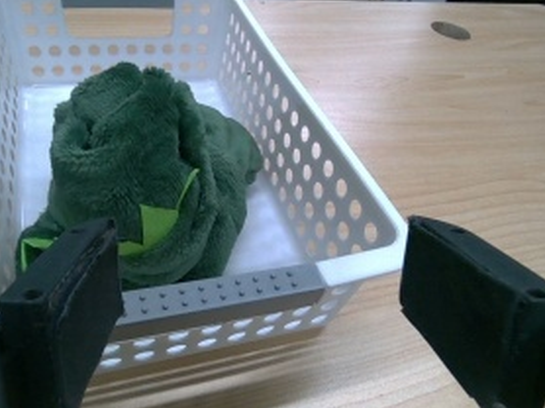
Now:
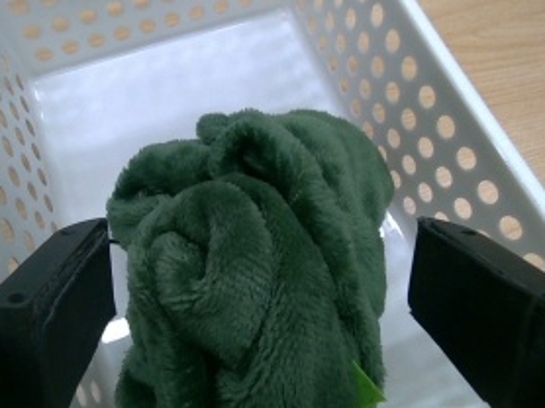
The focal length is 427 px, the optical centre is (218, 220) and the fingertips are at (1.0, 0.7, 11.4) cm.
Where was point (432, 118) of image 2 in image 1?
[288, 117]
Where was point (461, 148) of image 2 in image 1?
[300, 126]
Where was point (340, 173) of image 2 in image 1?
[216, 129]
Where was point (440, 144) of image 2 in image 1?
[292, 132]
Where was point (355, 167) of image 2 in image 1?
[232, 136]
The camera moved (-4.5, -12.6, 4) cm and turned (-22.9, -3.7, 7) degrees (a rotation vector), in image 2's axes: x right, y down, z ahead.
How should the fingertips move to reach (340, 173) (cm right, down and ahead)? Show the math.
In image 1: (216, 129)
Lens distortion: small
Without the rotation = (216, 129) rotated by (22.9, 3.7, -7) degrees = (221, -79)
Shift in y = -79 − 173 = -252 px
Pixels from centre = -79 − 220 = -299 px
Depth = (focal length × move down − pixels from centre × move ahead) ÷ shift = (427 × (-12.6) − (-299) × 4) ÷ (-252) = (-5380.2 − (-1196)) ÷ (-252) = -4184.2 ÷ (-252) = 16.6 cm
Right of the camera = (x − centre x) × depth ÷ focal length = (340 − 218) × 16.6 ÷ 427 = 4.7 cm
Down from the camera = (y − centre y) × depth ÷ focal length = (173 − 220) × 16.6 ÷ 427 = -1.8 cm
From the fingertips = (right, down, depth) − fingertips = (4.7, -1.8, 16.6) − (1.0, 0.7, 11.4) = (3.7, -2.5, 5.2) cm
Between the fingers? no
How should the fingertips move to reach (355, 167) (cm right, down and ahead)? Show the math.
In image 1: (232, 136)
Lens distortion: small
Without the rotation = (232, 136) rotated by (22.9, 3.7, -7) degrees = (241, -72)
Shift in y = -72 − 167 = -239 px
Pixels from centre = -72 − 220 = -292 px
Depth = (focal length × move down − pixels from centre × move ahead) ÷ shift = (427 × (-12.6) − (-292) × 4) ÷ (-239) = (-5380.2 − (-1168)) ÷ (-239) = -4212.2 ÷ (-239) = 17.6 cm
Right of the camera = (x − centre x) × depth ÷ focal length = (355 − 218) × 17.6 ÷ 427 = 5.6 cm
Down from the camera = (y − centre y) × depth ÷ focal length = (167 − 220) × 17.6 ÷ 427 = -2.2 cm
From the fingertips = (right, down, depth) − fingertips = (5.6, -2.2, 17.6) − (1.0, 0.7, 11.4) = (4.6, -2.9, 6.2) cm
Between the fingers? no
